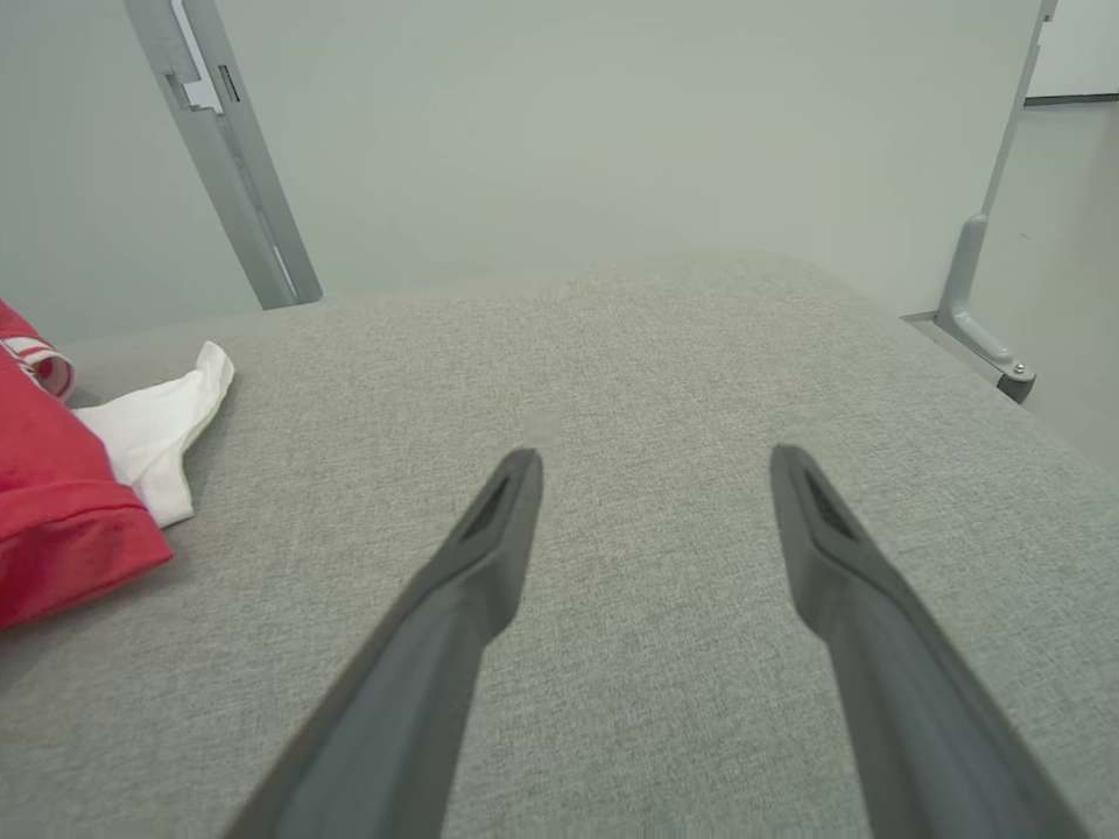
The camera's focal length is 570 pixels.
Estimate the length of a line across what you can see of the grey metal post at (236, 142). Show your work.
Actual size ~ 7.6 cm
Edges: (193, 161), (260, 133)
Size in pixels = sqrt((260 - 193)**2 + (161 - 133)**2) = 73 px
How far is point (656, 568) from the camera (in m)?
0.21
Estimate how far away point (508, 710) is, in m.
0.17
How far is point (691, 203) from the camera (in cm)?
76.8
